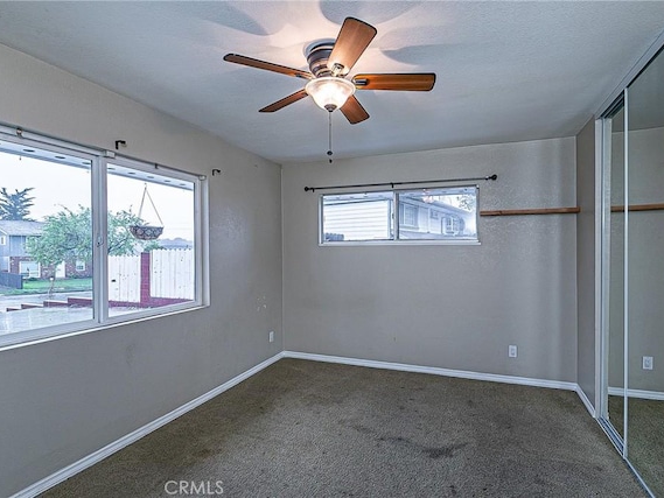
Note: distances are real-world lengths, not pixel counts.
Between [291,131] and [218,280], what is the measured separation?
61.5 inches

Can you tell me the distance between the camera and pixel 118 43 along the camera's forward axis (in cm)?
190

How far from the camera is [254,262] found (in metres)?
4.09

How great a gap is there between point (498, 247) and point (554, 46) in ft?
7.02

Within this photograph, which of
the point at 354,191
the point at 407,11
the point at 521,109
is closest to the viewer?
the point at 407,11

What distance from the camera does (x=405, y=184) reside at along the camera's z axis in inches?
159

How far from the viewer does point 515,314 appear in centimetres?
361

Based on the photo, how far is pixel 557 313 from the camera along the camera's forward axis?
3.48 meters

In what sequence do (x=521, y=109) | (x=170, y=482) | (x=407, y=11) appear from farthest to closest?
(x=521, y=109), (x=170, y=482), (x=407, y=11)

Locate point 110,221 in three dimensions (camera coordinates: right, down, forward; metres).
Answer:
(-1.56, -0.20, 2.60)

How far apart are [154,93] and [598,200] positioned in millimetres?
3365

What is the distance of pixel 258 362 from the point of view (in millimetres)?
4116

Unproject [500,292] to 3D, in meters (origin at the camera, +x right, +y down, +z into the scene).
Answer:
(1.71, 0.44, 3.66)

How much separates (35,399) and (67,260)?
2.67ft

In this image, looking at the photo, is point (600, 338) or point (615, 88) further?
point (600, 338)

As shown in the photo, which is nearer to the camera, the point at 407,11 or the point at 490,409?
the point at 407,11

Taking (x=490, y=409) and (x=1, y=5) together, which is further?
(x=490, y=409)

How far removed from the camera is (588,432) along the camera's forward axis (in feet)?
8.58

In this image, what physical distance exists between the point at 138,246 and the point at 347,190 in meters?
2.33

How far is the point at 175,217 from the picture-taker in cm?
318

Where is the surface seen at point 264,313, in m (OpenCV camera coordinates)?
(-0.78, 0.75, 4.25)

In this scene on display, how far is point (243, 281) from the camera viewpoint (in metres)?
3.89

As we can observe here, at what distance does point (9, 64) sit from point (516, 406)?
164 inches
